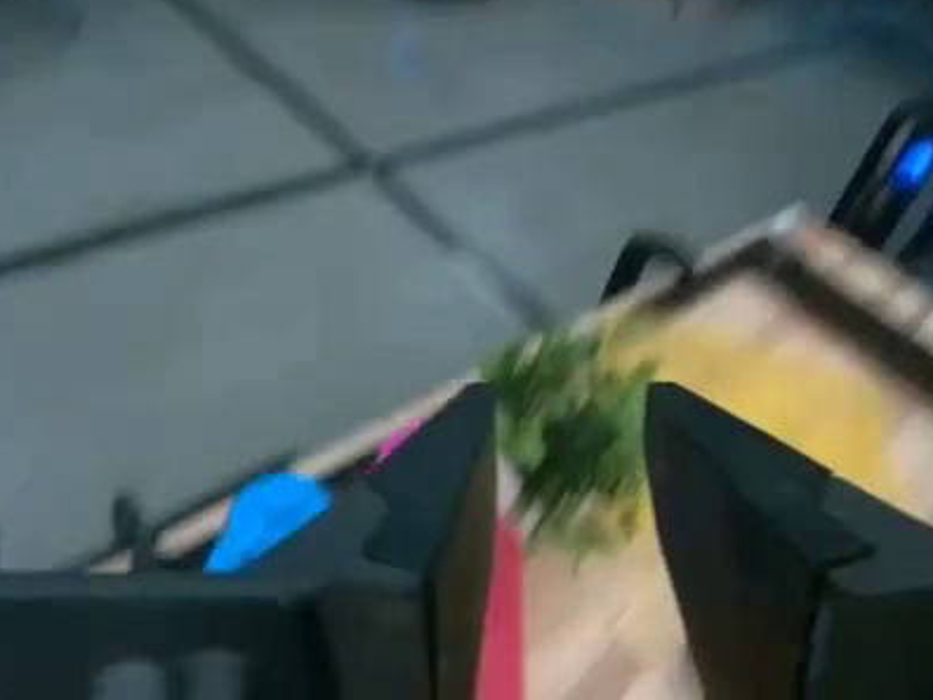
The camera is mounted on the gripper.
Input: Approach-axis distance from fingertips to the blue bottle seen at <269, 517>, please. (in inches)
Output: 7.4 in ahead.
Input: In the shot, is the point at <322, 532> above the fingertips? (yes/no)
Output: No.
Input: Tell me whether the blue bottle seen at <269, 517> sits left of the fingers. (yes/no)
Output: yes
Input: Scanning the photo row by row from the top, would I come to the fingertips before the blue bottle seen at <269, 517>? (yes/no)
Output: Yes.
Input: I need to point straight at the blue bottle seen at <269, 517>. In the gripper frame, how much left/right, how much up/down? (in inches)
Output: Shift 4.6 in to the left and 6.2 in down.
